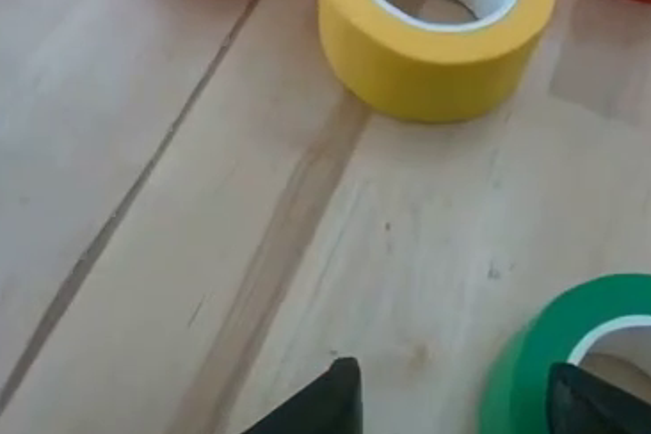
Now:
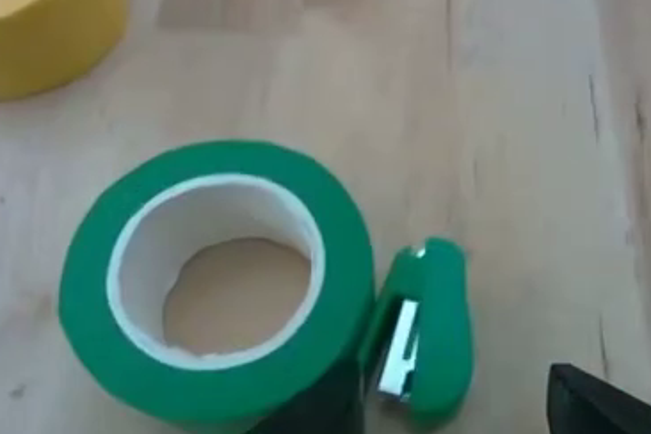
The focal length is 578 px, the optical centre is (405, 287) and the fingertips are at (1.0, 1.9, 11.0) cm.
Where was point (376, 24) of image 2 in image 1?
out of view
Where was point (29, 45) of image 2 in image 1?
[458, 87]
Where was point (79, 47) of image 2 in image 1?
[487, 96]
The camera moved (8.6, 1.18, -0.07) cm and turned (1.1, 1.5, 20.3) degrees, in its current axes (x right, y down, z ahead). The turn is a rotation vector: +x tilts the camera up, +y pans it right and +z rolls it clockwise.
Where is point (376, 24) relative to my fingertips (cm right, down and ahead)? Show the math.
Match in image 1: out of view, so can't triangulate
Estimated depth: about 16.6 cm
Right of the camera = (x - centre x) * depth / focal length = (376 - 405) * 16.6 / 578 = -0.8 cm
Down from the camera = (y - centre y) * depth / focal length = (24 - 287) * 16.6 / 578 = -7.6 cm
Offset = (right, down, depth) - fingertips = (-0.8, -7.6, 16.6) - (1.0, 1.9, 11.0) = (-1.8, -9.5, 5.6) cm
Is that point where the fingertips would close? no
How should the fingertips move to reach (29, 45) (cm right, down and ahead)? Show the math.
Match in image 1: (458, 87)
Lens distortion: small
Without the rotation = (458, 87) rotated by (-1.1, -1.5, -20.3) degrees = (373, 96)
Parallax in x = 373 - 29 = 344 px
Pixels from centre = 373 - 405 = -32 px
Depth = (focal length * move right - pixels from centre * move ahead) / parallax = (578 * 8.6 - (-32) * (-0.07)) / 344 = (4970.8 - 2.24) / 344 = 4968.56 / 344 = 14.4 cm
Right of the camera: about -9.5 cm
Down from the camera: about -6.1 cm
Offset = (right, down, depth) - fingertips = (-9.5, -6.1, 14.4) - (1.0, 1.9, 11.0) = (-10.5, -8.0, 3.4) cm
Is that point where the fingertips would close? no
